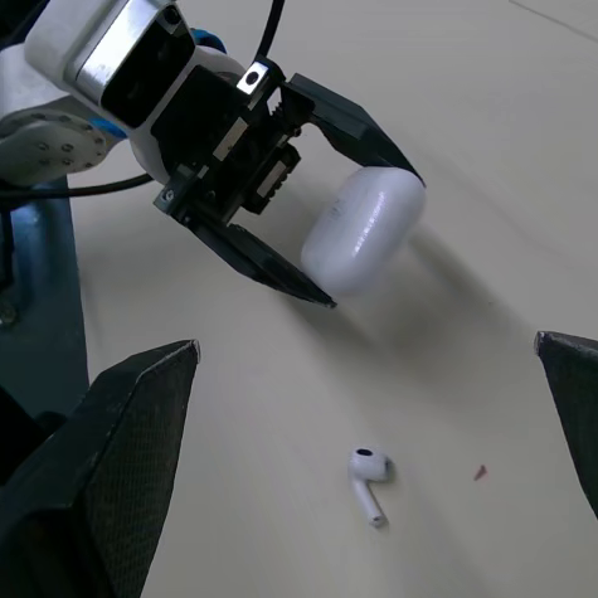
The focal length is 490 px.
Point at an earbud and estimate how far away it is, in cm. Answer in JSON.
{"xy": [368, 465], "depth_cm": 20.0}
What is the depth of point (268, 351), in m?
0.262
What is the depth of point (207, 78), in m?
0.190
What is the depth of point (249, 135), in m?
0.213
